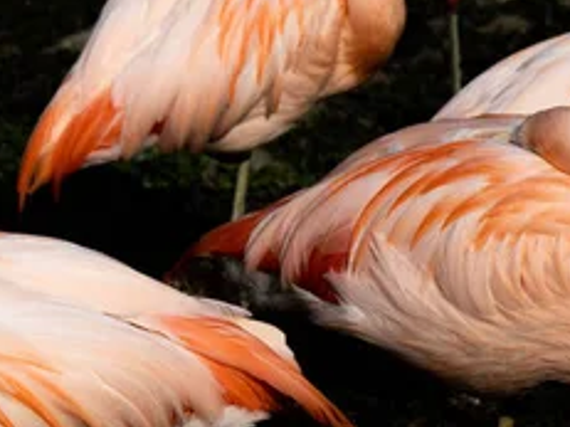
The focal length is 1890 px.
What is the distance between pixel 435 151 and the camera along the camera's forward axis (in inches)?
163

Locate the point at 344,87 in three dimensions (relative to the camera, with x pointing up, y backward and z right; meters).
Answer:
(0.37, -5.65, 0.18)

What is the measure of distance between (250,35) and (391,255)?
1529 mm

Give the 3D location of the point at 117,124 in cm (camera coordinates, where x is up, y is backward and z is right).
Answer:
(25, -535, -47)

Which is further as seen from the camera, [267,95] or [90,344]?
[267,95]

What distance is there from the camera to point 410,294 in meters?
3.95

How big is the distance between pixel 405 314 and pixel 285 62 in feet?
5.18

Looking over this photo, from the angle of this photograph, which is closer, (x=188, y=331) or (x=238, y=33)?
(x=188, y=331)

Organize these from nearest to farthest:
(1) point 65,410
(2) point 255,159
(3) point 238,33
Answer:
(1) point 65,410 → (3) point 238,33 → (2) point 255,159

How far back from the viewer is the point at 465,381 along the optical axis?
4.06 meters

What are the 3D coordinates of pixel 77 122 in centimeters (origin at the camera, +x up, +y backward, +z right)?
(26, -535, -58)

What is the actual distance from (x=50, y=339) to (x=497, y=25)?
4.17 m

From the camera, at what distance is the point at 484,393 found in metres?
4.13

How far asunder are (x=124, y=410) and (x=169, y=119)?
173cm

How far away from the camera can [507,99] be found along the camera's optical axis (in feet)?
15.4

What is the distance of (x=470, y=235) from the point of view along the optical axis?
387 centimetres

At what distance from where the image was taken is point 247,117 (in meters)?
5.50

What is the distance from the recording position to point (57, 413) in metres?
3.70

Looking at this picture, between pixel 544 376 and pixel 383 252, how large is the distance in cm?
43

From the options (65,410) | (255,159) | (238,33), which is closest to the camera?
(65,410)

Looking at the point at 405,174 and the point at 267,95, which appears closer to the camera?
the point at 405,174

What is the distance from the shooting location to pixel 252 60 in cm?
535

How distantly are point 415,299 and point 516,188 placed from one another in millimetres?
312
